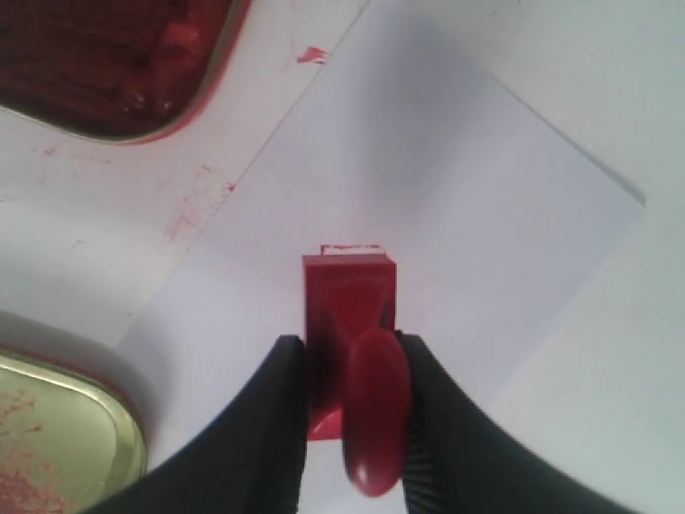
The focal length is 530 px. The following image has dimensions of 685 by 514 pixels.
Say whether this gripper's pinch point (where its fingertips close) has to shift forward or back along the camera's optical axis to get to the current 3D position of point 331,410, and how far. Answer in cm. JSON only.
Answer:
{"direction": "back", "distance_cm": 3.6}

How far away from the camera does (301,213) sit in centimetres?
15.7

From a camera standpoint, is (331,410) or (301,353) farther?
(301,353)

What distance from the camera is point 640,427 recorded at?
0.176 meters

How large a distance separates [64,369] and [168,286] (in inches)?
1.44

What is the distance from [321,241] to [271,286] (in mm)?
20

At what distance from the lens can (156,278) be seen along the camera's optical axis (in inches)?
6.11

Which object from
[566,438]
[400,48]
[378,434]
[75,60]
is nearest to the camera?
[378,434]

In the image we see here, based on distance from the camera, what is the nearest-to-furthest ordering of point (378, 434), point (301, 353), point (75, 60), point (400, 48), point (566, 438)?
point (378, 434) < point (301, 353) < point (75, 60) < point (400, 48) < point (566, 438)

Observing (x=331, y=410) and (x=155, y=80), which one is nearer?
(x=331, y=410)

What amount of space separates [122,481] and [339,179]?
11.1 cm

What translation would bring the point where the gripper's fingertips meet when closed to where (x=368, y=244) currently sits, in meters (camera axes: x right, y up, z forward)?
(0.007, 0.028, 0.040)

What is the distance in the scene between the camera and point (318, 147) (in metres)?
0.154

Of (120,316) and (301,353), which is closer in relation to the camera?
(301,353)

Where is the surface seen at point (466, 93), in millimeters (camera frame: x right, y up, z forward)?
(37, 41, 156)

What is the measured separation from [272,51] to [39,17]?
5.8 cm

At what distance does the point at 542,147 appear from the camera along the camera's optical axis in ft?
0.527

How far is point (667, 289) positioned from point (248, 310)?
0.133 metres

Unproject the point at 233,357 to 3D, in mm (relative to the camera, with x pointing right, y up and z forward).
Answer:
(-33, -38, 161)

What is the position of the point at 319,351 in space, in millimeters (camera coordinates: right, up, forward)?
(-5, -25, 111)

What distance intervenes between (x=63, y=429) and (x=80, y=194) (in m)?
0.070

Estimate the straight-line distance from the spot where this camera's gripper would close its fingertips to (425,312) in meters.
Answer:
0.052

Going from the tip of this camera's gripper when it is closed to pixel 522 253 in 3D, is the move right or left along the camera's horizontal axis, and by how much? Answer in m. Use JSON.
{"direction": "right", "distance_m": 0.055}

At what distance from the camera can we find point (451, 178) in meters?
0.159

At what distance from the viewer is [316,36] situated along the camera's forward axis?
0.150 m

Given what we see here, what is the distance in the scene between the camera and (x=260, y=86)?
15.0 centimetres

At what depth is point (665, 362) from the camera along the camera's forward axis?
0.571 ft
